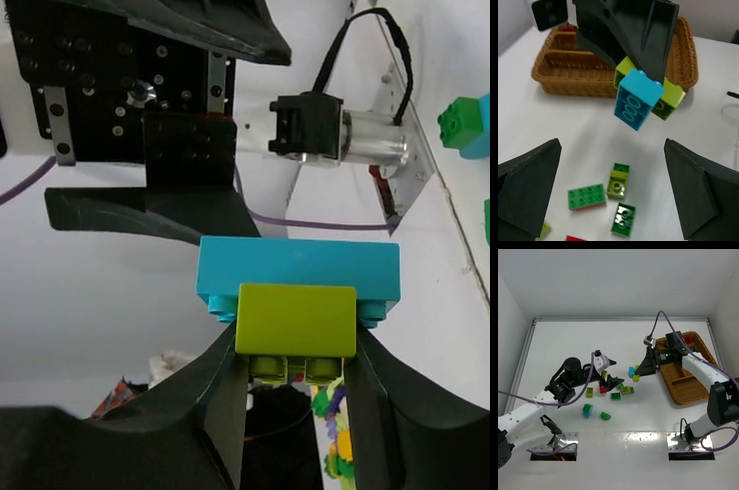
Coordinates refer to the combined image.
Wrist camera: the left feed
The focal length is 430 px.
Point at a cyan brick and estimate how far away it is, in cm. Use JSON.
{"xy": [297, 268], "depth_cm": 13.3}
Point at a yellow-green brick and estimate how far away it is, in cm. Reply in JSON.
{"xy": [295, 319], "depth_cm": 11.5}
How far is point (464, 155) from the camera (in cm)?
39.4
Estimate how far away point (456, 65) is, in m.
0.46
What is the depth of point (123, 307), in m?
1.41
